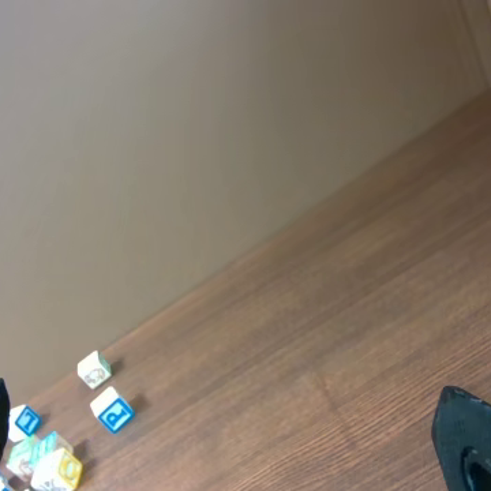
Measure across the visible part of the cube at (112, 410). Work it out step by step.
Physical size ~ 4.0 cm
Edges: (98, 396), (125, 423)
Apparent size = sqrt((125 - 98)**2 + (423 - 396)**2) = 38 px
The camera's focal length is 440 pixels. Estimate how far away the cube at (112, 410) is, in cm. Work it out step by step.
Depth = focal length * physical size / apparent size = 440 * 4.0 / 38 = 46.3 cm
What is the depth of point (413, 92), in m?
0.62
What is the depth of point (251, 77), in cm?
58.1
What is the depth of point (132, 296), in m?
0.64
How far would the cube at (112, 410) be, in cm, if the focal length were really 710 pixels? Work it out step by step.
Depth = focal length * physical size / apparent size = 710 * 4.0 / 38 = 74.7 cm
